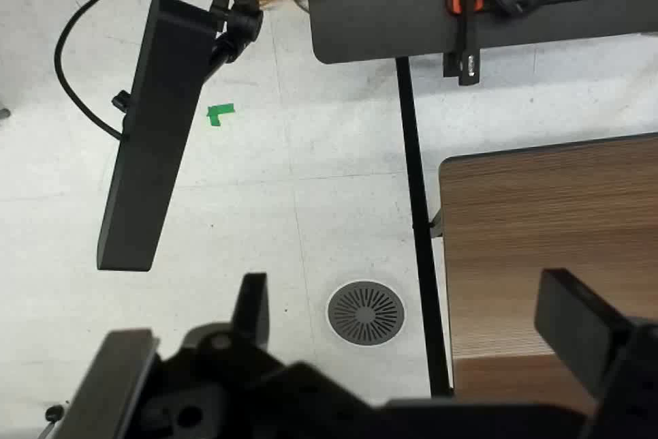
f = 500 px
As the frame is displayed, does the stand located at (157, 133) sit down or up from the floor drain?
[a] up
[b] down

[a] up

in this photo, which way does the stand located at (157, 133) have to slide to end up at the floor drain: right or left?
[a] right
[b] left

[a] right

Is the floor drain under 20 cm across?
[a] Yes
[b] No

[b] No

